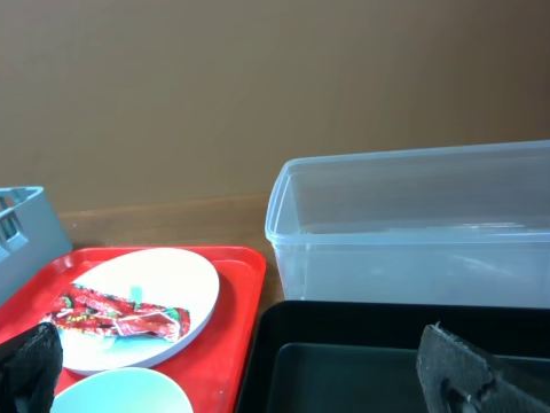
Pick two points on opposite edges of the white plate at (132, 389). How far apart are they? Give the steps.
Actual size ~ 8.3 cm
Edge pixels: (64, 390), (181, 390)
Size in pixels = 181 - 64 = 117 px
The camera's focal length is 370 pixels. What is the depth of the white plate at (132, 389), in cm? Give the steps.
Depth = focal length * actual size / size in pixels = 370 * 8.3 / 117 = 26.2 cm
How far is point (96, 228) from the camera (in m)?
0.612
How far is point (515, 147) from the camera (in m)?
0.377
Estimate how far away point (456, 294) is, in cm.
28.5
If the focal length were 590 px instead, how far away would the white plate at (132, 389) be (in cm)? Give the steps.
Depth = focal length * actual size / size in pixels = 590 * 8.3 / 117 = 41.9 cm
